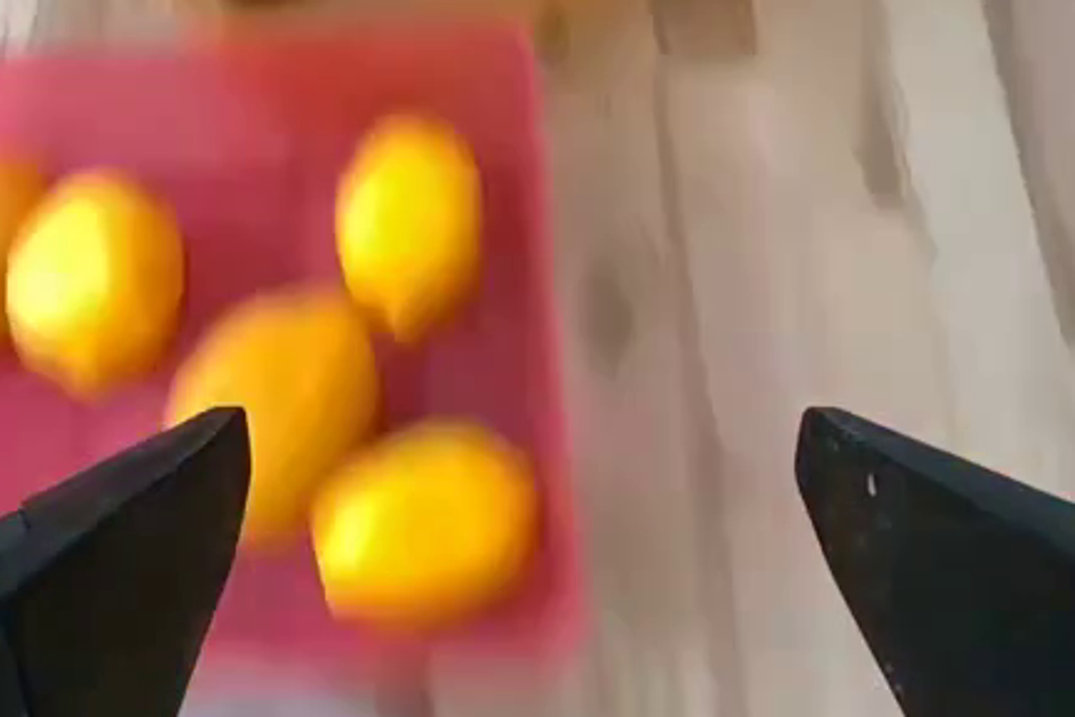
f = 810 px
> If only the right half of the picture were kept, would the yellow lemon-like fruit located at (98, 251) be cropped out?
yes
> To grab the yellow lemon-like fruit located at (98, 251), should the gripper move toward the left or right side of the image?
left
